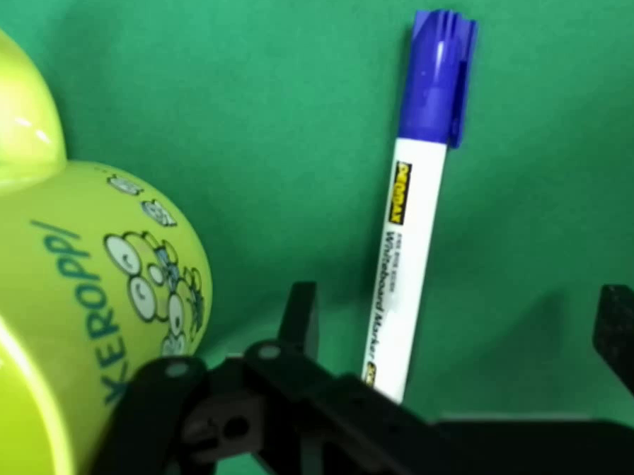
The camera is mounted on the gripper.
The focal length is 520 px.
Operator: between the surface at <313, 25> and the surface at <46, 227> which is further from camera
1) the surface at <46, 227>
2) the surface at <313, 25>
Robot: 2
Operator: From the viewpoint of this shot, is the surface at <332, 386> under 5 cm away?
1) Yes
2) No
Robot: 2
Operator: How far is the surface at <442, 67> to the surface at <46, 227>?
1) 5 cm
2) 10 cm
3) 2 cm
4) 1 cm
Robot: 2
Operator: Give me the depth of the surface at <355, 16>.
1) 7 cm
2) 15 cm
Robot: 2
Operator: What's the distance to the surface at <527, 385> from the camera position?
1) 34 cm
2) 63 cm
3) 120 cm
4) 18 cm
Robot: 4
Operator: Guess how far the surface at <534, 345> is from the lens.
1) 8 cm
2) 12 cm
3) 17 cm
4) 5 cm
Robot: 3
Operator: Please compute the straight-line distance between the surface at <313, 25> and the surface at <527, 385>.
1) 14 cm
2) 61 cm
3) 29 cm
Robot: 1
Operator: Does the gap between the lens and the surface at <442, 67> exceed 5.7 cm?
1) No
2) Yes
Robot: 2
